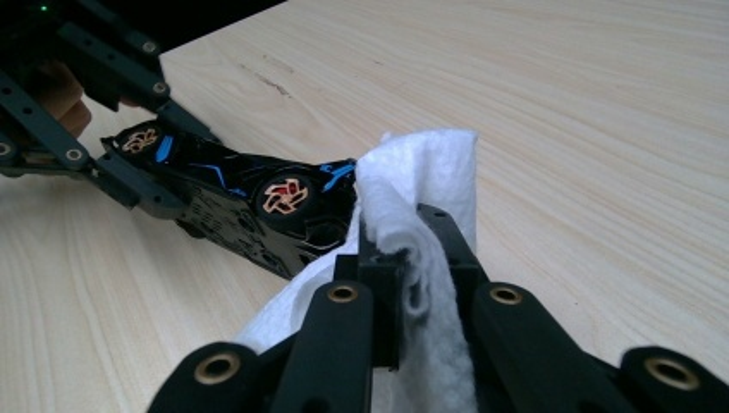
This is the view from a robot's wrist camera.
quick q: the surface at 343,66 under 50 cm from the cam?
yep
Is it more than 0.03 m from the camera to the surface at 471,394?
yep
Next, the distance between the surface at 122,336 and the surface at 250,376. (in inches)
about 6.5 in
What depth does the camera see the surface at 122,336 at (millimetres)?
about 180 mm
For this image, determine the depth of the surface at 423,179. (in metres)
about 0.098 m
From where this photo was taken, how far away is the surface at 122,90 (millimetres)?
about 185 mm
